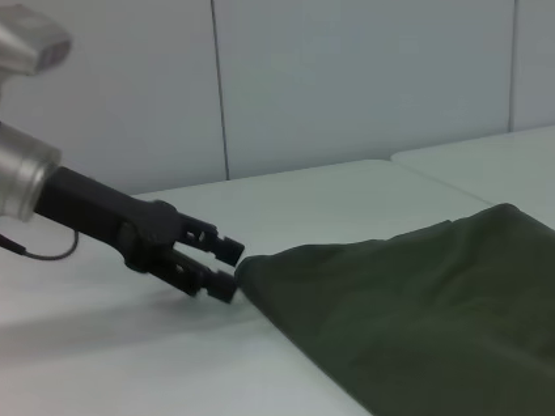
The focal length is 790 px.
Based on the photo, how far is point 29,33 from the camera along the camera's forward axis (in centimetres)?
49.7

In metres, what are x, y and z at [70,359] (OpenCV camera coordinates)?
(-0.136, 0.099, 0.534)

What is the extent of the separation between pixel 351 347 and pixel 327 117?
469mm

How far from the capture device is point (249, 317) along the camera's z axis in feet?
1.88

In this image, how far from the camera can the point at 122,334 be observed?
0.56 m

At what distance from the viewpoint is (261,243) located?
0.71 m

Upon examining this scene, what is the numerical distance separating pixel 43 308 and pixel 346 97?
459mm

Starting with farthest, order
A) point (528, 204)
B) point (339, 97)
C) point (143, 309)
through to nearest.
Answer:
1. point (339, 97)
2. point (528, 204)
3. point (143, 309)

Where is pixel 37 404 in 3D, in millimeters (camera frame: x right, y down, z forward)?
(-141, 117, 483)

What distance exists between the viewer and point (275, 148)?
924 millimetres

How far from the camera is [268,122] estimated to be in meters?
0.91

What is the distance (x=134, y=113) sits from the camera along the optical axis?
2.805 feet

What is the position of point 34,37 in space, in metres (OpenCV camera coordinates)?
(-0.148, -0.104, 0.497)

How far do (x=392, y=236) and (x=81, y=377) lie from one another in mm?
310

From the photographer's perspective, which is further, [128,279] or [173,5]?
[173,5]

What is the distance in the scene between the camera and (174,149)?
0.88m

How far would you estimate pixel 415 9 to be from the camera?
0.93m

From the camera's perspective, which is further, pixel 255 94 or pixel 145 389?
pixel 255 94

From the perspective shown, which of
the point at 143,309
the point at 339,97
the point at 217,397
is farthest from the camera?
the point at 339,97

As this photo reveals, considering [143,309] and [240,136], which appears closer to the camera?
[143,309]

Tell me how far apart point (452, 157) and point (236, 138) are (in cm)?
25.9

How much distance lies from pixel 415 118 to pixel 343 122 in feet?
0.33

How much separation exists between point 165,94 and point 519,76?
46.0cm
